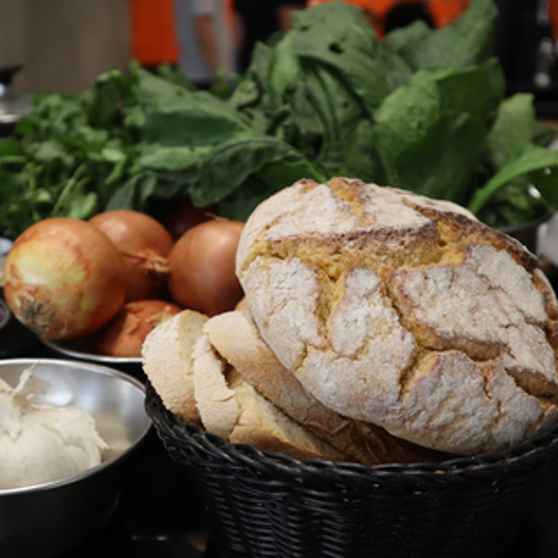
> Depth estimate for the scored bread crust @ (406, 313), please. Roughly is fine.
About 67cm
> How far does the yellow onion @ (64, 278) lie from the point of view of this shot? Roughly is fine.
About 84cm
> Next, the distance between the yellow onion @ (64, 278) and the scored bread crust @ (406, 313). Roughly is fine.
About 27cm
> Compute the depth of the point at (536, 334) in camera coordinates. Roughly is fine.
About 69cm
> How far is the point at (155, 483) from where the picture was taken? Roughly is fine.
About 77cm
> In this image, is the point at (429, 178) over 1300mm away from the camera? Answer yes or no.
No
